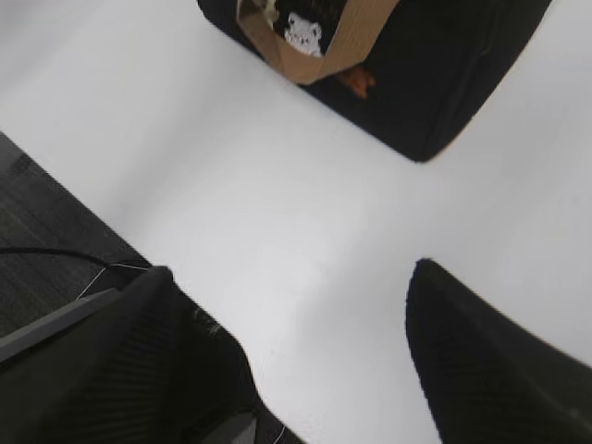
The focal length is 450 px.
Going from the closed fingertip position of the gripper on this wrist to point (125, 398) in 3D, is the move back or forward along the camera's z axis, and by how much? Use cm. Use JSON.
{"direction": "back", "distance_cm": 3.3}

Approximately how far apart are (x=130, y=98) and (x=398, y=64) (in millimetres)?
277

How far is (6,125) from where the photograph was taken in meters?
0.47

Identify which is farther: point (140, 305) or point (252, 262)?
point (252, 262)

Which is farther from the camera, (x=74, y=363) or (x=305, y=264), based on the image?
(x=305, y=264)

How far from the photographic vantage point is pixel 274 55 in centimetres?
37.3

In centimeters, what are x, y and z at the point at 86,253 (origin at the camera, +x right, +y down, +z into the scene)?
(-62.3, 14.4, 134.6)

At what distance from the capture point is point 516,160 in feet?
1.24

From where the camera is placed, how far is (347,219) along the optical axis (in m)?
0.39

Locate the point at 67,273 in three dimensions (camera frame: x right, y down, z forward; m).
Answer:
(-0.676, 0.200, 1.339)

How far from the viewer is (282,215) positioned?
15.70 inches

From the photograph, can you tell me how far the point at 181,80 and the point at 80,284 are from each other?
107.9 cm

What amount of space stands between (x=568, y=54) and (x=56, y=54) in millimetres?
493

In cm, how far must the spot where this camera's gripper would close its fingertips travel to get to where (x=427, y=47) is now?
21.2

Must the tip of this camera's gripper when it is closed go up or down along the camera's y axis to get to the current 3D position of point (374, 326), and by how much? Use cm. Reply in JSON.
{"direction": "down", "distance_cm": 7.2}

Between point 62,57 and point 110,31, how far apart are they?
2.27 inches

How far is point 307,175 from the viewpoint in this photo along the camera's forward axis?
1.324ft

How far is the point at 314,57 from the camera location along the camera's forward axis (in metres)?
0.36

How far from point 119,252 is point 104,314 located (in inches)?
52.43

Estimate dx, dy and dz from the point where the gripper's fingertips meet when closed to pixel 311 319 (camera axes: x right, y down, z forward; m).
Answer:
(0.012, 0.069, 0.254)

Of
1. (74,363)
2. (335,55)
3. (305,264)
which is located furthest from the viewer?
(305,264)

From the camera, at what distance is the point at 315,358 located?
0.37 metres

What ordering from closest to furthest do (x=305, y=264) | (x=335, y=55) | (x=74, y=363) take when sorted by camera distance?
(x=74, y=363)
(x=335, y=55)
(x=305, y=264)

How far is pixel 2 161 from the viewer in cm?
146.0

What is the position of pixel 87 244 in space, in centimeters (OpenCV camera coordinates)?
(-62.3, 11.7, 135.3)

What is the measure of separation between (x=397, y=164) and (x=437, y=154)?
34mm

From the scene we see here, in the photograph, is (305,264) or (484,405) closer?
(484,405)
